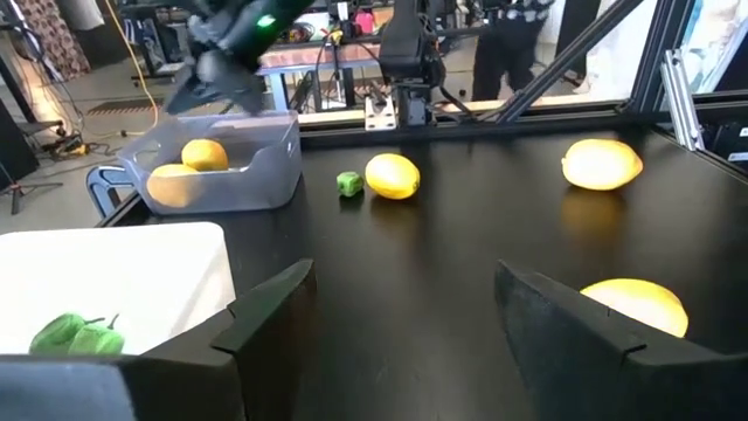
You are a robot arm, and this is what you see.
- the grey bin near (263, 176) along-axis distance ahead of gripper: 307 mm
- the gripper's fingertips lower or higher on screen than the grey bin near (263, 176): lower
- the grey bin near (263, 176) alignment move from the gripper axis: 135 mm to the left / 47 mm down
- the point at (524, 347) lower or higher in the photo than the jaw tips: lower
